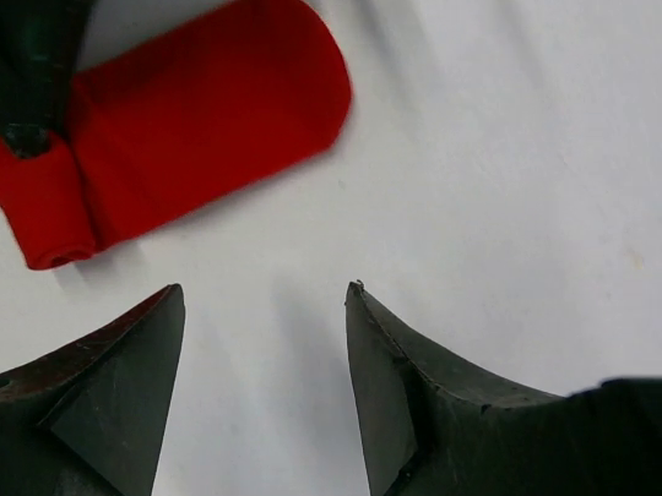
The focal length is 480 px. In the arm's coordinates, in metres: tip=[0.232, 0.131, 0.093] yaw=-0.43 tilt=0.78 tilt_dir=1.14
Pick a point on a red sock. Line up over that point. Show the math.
Red sock: pixel (222, 102)
Where the gripper would land: (270, 259)
Error right in the picture ≈ -0.021 m
Error up in the picture ≈ 0.073 m
Picture right, in the arm's axes = (cos(yaw), sin(yaw)) = (cos(-0.43), sin(-0.43)) = (0.909, -0.417)
Picture up, in the arm's axes = (-sin(yaw), cos(yaw)) = (0.417, 0.909)
Move = error right × picture right + error up × picture up = -0.021 × (0.909, -0.417) + 0.073 × (0.417, 0.909) = (0.011, 0.075) m
Target = tip + move = (0.232, 0.131) + (0.011, 0.075) = (0.243, 0.206) m
Length of the move = √(0.011² + 0.075²) = 0.076 m
Lined up already (within 0.02 m)? 0.076 ≥ 0.02, so no
